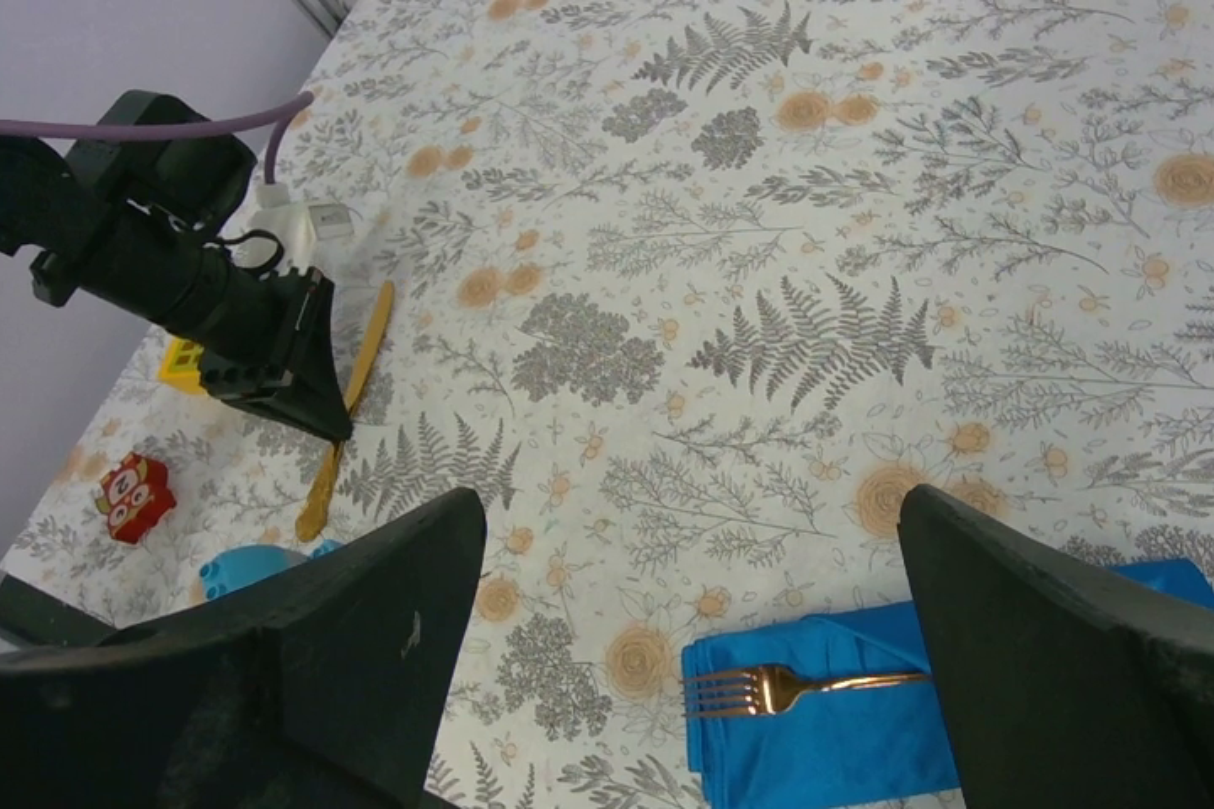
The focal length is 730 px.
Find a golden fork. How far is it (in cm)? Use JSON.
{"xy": [759, 690], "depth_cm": 37.2}
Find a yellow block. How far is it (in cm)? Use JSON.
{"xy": [179, 375], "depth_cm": 61.8}
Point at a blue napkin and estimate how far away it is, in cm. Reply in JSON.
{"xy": [854, 749], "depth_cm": 35.2}
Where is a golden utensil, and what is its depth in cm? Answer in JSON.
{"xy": [312, 518], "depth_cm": 54.1}
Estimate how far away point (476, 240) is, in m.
0.61
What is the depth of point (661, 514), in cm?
45.1
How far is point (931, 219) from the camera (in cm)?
47.6
